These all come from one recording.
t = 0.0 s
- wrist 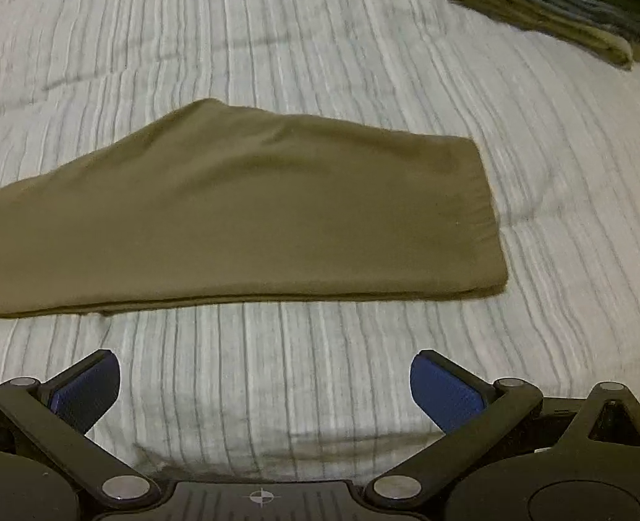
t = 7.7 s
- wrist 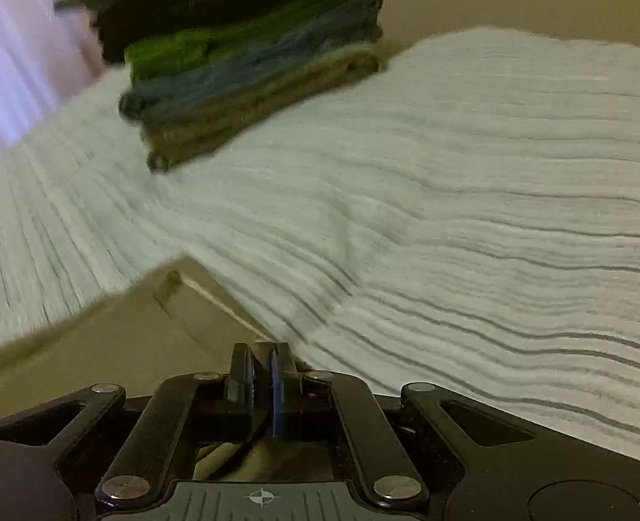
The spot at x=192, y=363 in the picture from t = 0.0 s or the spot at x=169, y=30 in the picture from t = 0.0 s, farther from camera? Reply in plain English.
In terms of distance to the camera, between the spot at x=192, y=363 in the picture from t = 0.0 s and the spot at x=169, y=30 in the picture from t = 0.0 s the larger belongs to the spot at x=169, y=30 in the picture from t = 0.0 s.
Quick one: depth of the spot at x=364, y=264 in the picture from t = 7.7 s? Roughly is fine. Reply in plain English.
The distance between the lens and the spot at x=364, y=264 in the picture from t = 7.7 s is 241 mm.
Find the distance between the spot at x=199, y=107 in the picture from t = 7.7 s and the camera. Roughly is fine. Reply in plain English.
The depth of the spot at x=199, y=107 in the picture from t = 7.7 s is 462 mm.
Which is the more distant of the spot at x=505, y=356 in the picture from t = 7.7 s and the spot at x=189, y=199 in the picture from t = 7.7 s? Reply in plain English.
Given the spot at x=505, y=356 in the picture from t = 7.7 s and the spot at x=189, y=199 in the picture from t = 7.7 s, the farther one from the lens is the spot at x=189, y=199 in the picture from t = 7.7 s.
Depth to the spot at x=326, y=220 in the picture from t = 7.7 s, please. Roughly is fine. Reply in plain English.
The spot at x=326, y=220 in the picture from t = 7.7 s is at a depth of 277 mm.
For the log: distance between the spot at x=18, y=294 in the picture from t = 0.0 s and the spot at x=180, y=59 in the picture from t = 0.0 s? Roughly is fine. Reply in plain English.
distance from the spot at x=18, y=294 in the picture from t = 0.0 s to the spot at x=180, y=59 in the picture from t = 0.0 s is roughly 341 mm
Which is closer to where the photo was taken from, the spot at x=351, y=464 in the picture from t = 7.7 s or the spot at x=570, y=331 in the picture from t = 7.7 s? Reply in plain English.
Looking at the spot at x=351, y=464 in the picture from t = 7.7 s and the spot at x=570, y=331 in the picture from t = 7.7 s, the camera sits closer to the spot at x=351, y=464 in the picture from t = 7.7 s.
